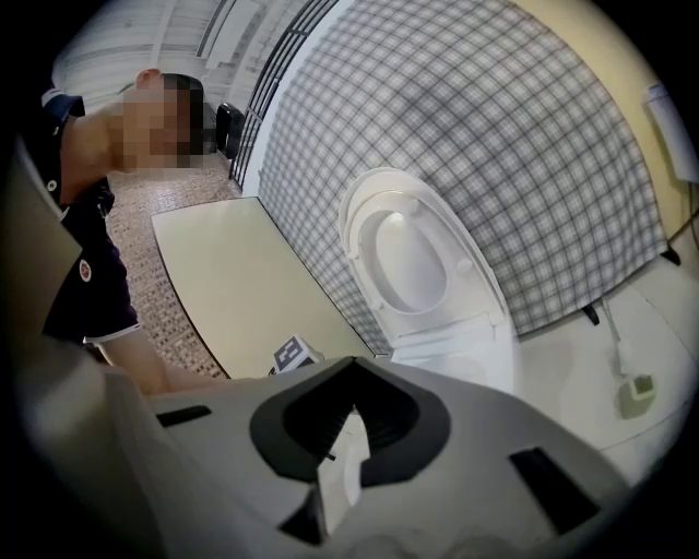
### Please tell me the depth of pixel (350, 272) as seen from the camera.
About 0.985m

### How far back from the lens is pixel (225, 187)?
About 2.690m

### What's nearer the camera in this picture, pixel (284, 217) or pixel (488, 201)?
Pixel (488, 201)

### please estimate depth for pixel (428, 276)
About 0.461m

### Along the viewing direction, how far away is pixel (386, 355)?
About 1.226m

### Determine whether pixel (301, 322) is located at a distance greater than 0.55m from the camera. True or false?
True

